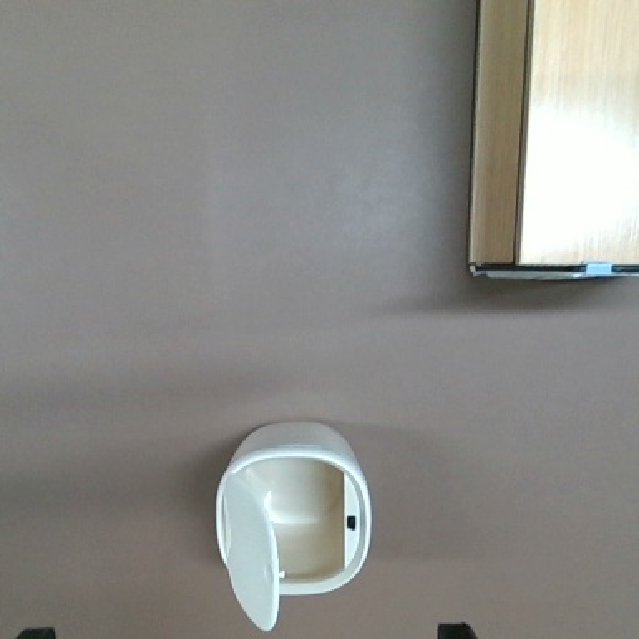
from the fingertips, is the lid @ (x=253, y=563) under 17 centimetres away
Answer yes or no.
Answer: No.
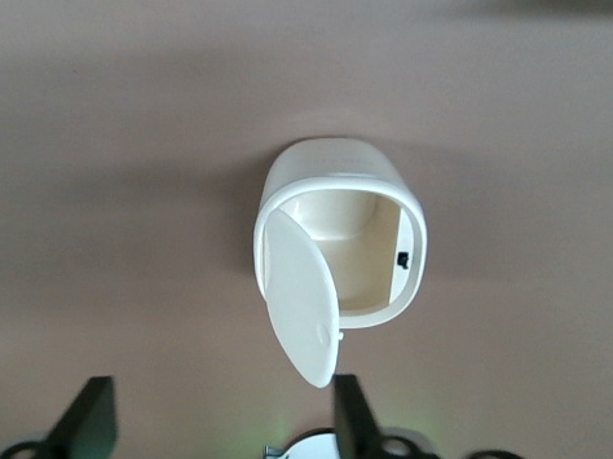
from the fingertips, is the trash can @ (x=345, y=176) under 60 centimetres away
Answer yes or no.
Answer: Yes.
